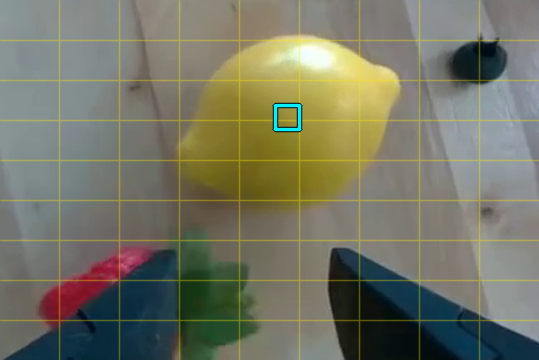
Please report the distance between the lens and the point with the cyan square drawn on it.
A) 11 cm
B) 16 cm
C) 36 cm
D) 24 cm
A
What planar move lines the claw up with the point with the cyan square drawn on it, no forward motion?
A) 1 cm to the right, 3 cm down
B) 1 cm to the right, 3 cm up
B
